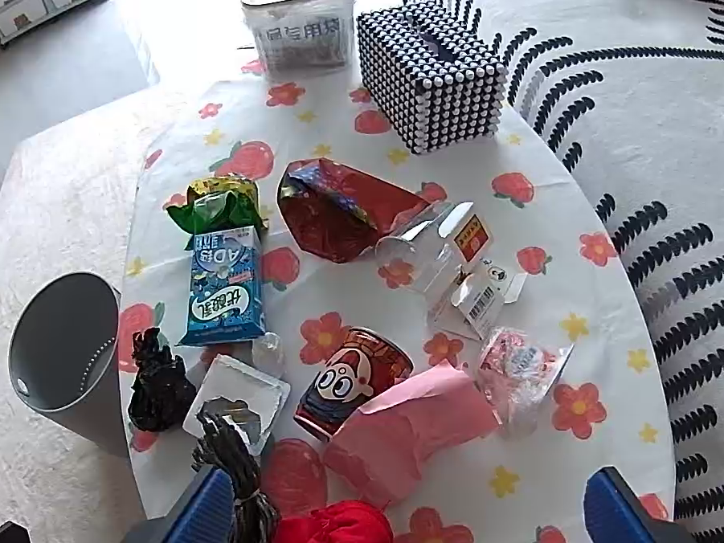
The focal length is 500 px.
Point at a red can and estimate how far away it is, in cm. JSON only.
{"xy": [366, 366], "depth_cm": 38.0}
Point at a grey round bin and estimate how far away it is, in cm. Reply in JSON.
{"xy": [63, 366], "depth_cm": 72.2}
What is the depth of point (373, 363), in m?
0.382
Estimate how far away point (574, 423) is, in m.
0.427
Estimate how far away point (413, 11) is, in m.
0.525
